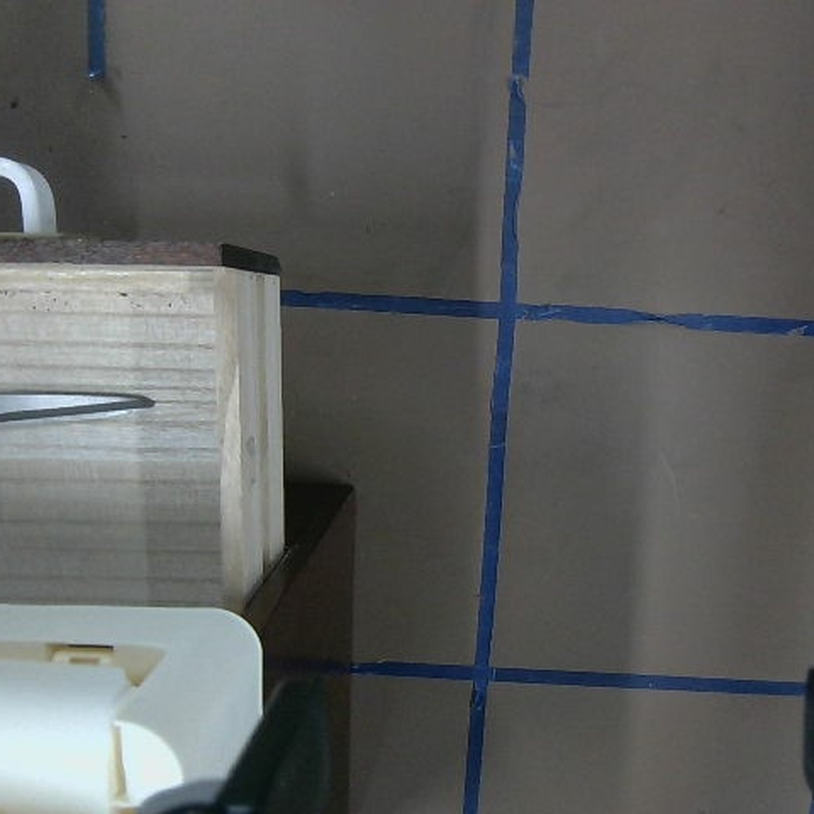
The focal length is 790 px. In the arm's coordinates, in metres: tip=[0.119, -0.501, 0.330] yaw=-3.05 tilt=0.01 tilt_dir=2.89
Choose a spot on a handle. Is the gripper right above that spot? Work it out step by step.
Handle: pixel (34, 194)
Going straight down, the gripper lands at: (514, 438)
Error right in the picture ≈ -0.218 m
Error up in the picture ≈ 0.137 m
Picture right, in the arm's axes = (cos(yaw), sin(yaw)) = (cos(-3.05), sin(-3.05)) = (-0.996, -0.091)
Picture up, in the arm's axes = (-sin(yaw), cos(yaw)) = (0.091, -0.996)
Move = error right × picture right + error up × picture up = -0.218 × (-0.996, -0.091) + 0.137 × (0.091, -0.996) = (0.230, -0.117) m
Target = tip + move = (0.119, -0.501) + (0.230, -0.117) = (0.349, -0.618) m
Distance to move = √(0.230² + (-0.117)²) = 0.258 m
Lined up (within 0.02 m)? 0.258 ≥ 0.02, so no
